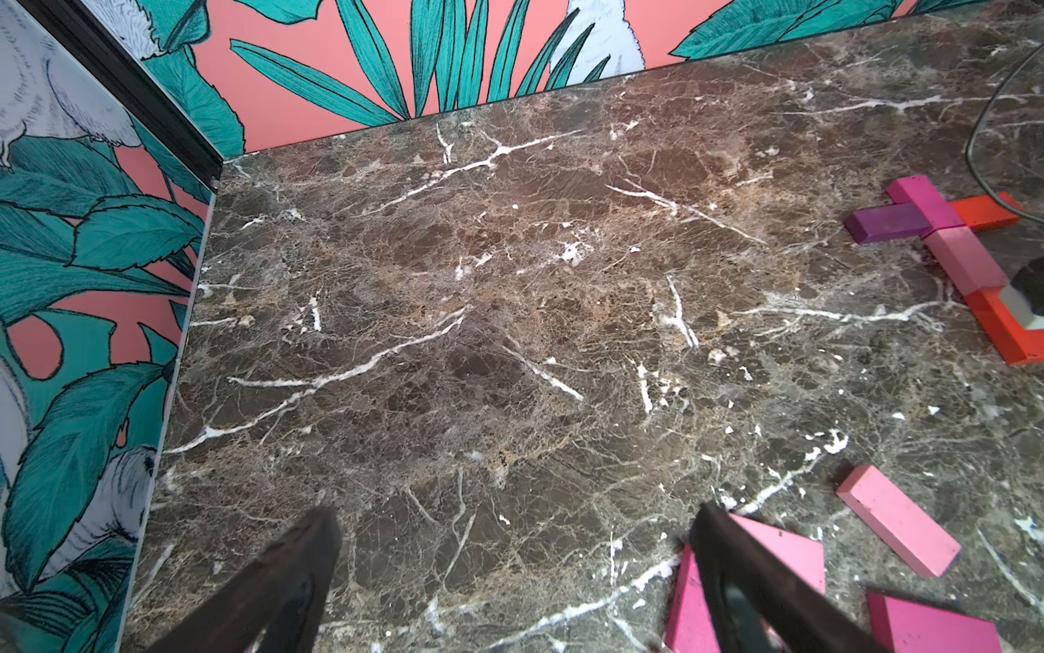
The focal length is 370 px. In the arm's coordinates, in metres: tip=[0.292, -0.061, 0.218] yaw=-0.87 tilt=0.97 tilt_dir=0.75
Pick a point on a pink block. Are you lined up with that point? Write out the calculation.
Pink block: at (690, 631)
Spot straight below the gripper: (531, 528)
Offset right in the image ≈ 0.100 m
Offset up in the image ≈ -0.054 m
Image right, in the arm's axes = (cos(yaw), sin(yaw)) = (cos(-0.87), sin(-0.87)) = (0.645, -0.764)
Image up, in the arm's axes = (-sin(yaw), cos(yaw)) = (0.764, 0.645)
Move = offset right · image right + offset up · image up = 0.100 · (0.645, -0.764) + (-0.054) · (0.764, 0.645) = (0.023, -0.111) m
Target = tip + move = (0.292, -0.061) + (0.023, -0.111) = (0.315, -0.172) m
Length of the move = √(0.023² + (-0.111)²) = 0.113 m
Lined up (within 0.02 m)? 0.113 ≥ 0.02, so no
